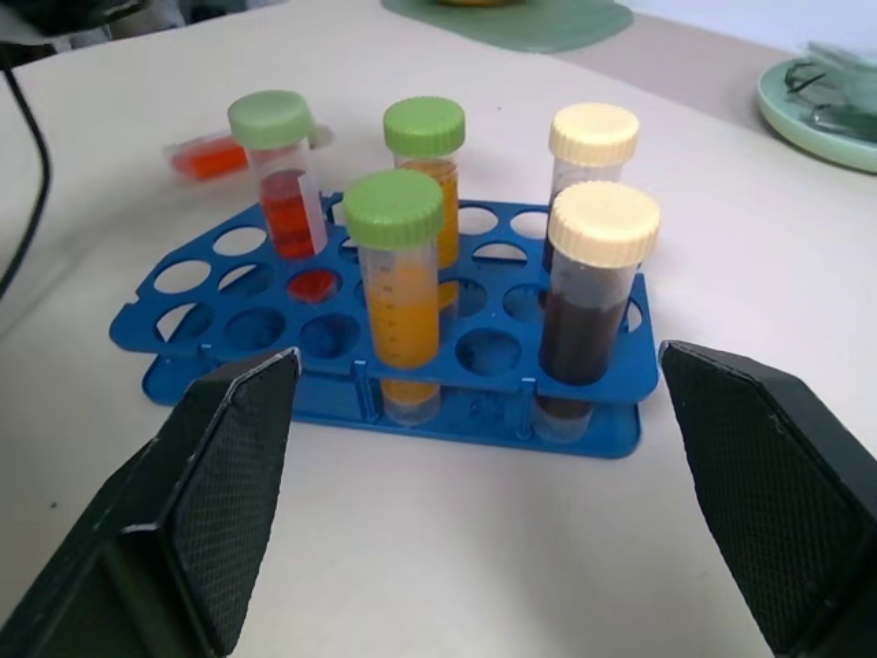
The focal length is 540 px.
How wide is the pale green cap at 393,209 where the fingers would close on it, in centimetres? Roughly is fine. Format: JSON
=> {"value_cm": 3}
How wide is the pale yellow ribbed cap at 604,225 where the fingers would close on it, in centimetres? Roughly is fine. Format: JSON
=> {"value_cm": 3}
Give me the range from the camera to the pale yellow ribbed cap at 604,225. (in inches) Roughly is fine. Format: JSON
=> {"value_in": 7}
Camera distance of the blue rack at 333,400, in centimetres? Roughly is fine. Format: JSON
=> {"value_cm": 24}
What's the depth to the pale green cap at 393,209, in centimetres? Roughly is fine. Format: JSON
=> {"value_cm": 18}
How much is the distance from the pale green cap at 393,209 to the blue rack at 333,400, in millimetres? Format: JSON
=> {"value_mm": 100}
